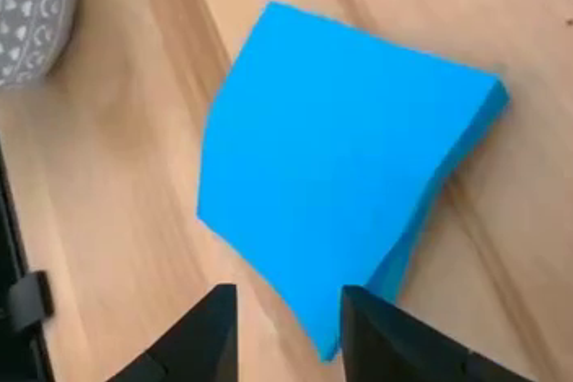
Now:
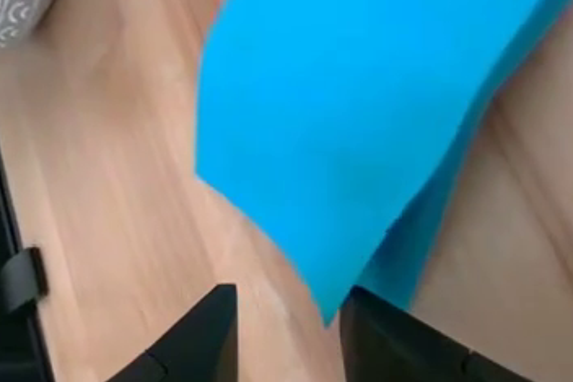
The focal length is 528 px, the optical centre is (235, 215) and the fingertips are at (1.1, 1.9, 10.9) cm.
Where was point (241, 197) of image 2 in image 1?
[241, 242]
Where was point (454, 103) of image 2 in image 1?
[415, 181]
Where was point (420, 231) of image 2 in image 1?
[393, 276]
